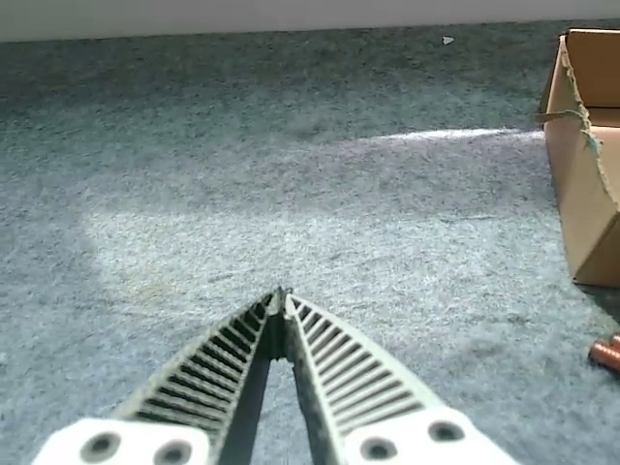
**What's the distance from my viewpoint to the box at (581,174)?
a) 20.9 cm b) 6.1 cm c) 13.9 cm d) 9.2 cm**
a) 20.9 cm

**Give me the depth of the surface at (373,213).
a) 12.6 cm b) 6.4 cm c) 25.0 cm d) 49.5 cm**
c) 25.0 cm

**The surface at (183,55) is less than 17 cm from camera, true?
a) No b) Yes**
a) No

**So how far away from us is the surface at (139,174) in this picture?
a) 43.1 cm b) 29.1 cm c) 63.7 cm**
b) 29.1 cm

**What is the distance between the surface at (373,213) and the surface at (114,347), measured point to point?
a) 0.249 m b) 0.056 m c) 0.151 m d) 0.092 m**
c) 0.151 m

